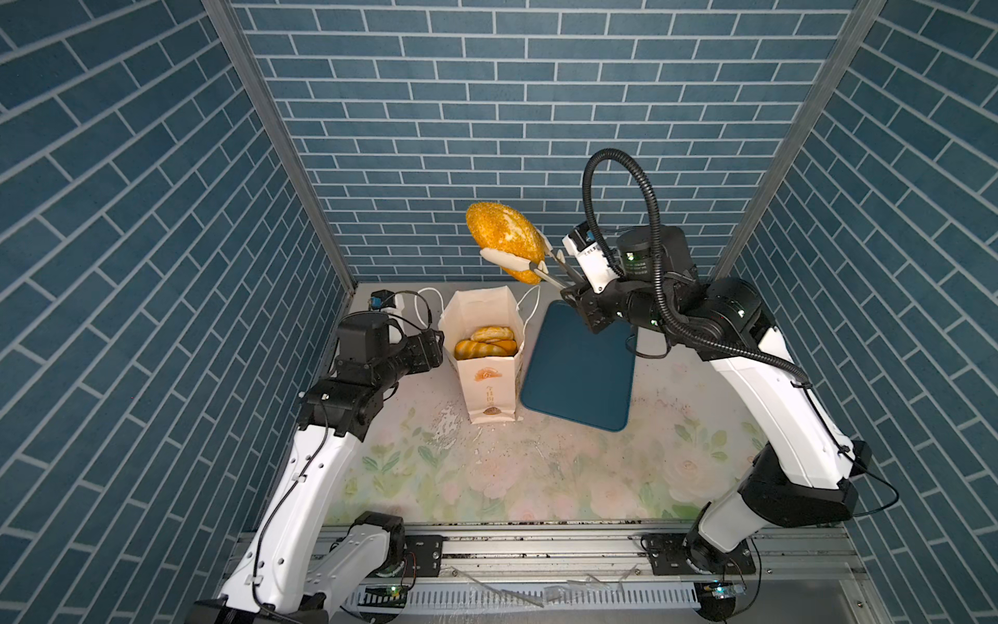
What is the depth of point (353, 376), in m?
0.522
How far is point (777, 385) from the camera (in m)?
0.391
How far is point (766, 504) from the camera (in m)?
0.462
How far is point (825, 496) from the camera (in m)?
0.398
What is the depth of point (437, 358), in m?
0.653
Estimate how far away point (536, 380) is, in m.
1.008
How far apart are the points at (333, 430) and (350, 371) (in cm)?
8.8
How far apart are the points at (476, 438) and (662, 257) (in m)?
0.670
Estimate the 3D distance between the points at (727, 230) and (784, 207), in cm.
17.9
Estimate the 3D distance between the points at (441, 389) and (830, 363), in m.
0.888
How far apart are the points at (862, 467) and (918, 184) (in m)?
0.538
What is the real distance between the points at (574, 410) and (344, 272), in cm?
83.8
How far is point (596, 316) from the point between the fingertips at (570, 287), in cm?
10.3
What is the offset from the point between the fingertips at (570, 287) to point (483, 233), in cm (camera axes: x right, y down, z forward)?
-14.4, -9.5, 2.6
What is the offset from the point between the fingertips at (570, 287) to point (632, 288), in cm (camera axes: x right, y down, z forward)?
4.8, 1.5, -17.7
